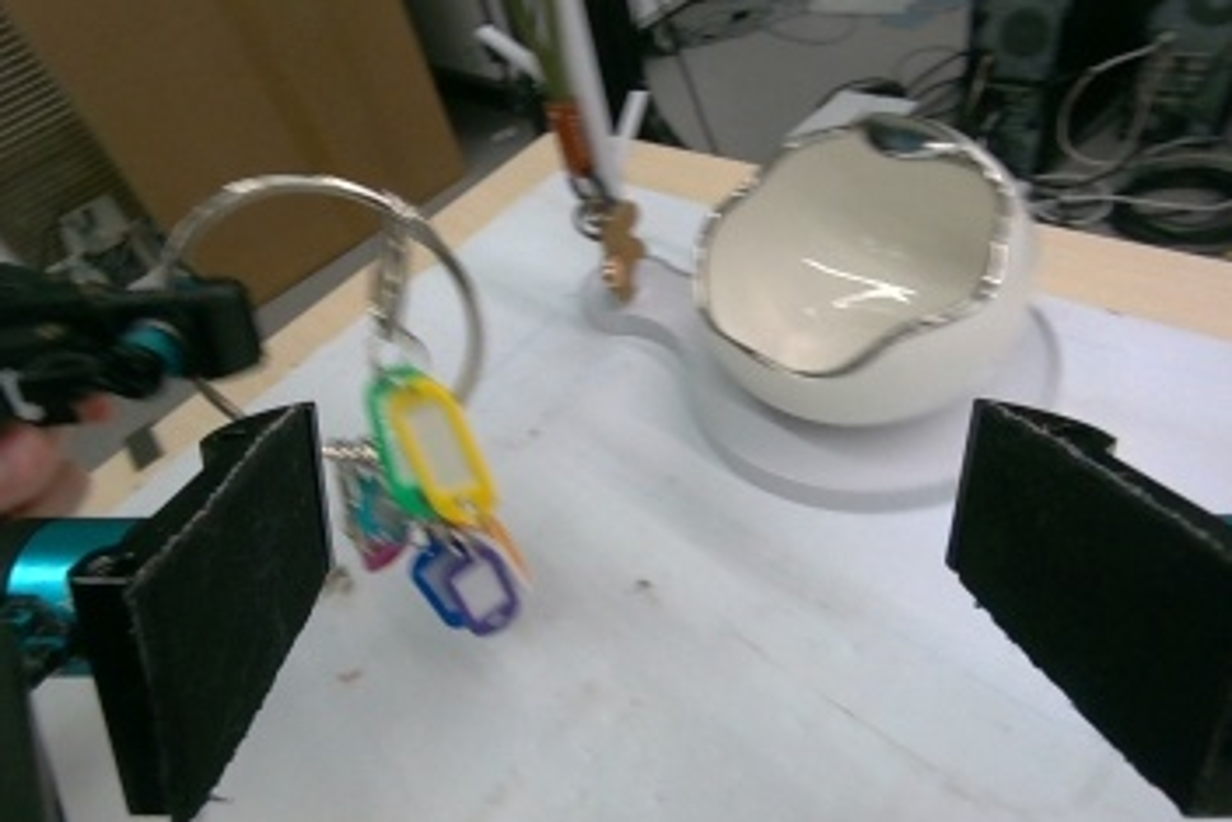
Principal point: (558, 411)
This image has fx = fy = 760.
- Where is the yellow tag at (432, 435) located with respect to the camera? Answer as x, y, z in centimetres, with axes x right, y down, z forward.
= [-4.0, 0.8, 24.1]
